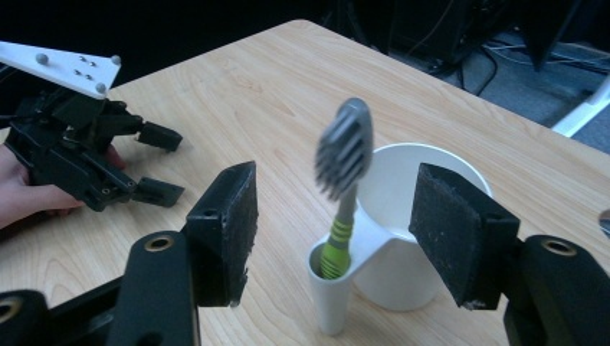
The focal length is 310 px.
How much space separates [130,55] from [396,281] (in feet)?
3.025

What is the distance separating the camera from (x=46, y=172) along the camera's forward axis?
0.776 ft

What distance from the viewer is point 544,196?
0.282 meters

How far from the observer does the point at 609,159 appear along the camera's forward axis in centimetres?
30.9

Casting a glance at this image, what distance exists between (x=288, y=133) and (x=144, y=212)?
0.171m

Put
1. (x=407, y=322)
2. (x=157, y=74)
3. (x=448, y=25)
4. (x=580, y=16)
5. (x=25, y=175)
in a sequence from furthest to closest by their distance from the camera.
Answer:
(x=580, y=16), (x=448, y=25), (x=157, y=74), (x=25, y=175), (x=407, y=322)

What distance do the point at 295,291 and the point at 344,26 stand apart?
4.681 ft

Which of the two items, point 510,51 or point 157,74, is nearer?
point 157,74

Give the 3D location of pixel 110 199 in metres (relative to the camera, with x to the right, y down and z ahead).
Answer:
(-0.152, 0.020, 0.243)

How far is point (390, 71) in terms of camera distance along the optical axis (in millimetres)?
443

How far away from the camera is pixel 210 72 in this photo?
0.463 meters

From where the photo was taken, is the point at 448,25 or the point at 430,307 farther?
the point at 448,25

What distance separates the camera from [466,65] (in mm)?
1562

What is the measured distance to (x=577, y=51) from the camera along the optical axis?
5.170ft

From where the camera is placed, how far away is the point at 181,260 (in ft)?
0.199

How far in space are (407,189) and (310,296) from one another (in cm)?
10.6

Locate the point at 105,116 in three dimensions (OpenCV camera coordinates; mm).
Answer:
(-184, -54, 288)

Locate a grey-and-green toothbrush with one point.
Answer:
(344,185)
